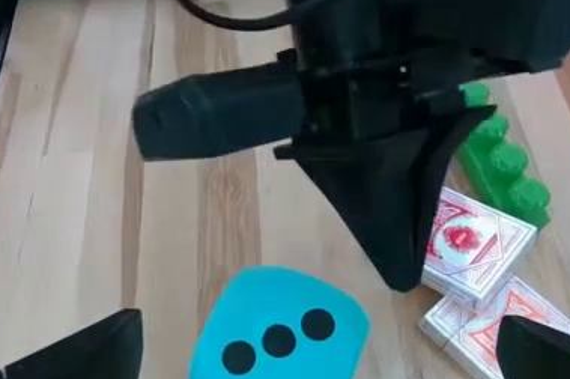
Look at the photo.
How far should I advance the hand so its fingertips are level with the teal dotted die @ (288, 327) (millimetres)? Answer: 122 mm
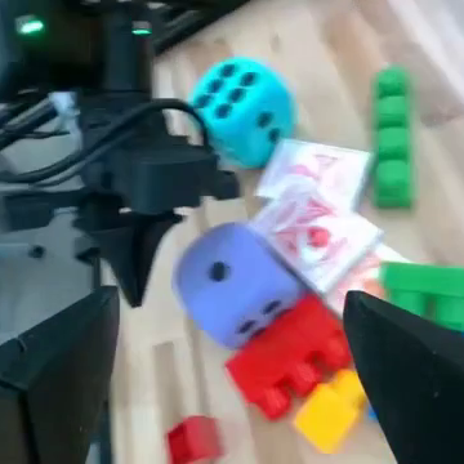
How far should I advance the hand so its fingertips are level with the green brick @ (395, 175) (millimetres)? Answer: 237 mm
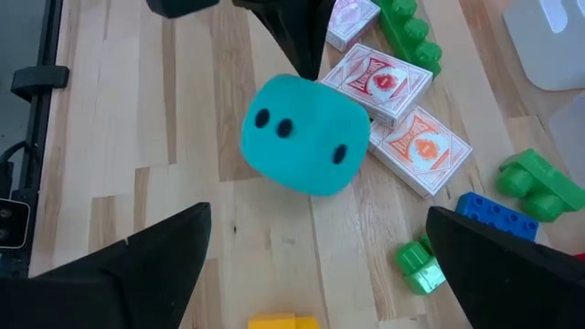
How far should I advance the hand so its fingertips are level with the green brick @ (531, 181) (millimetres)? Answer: 155 mm
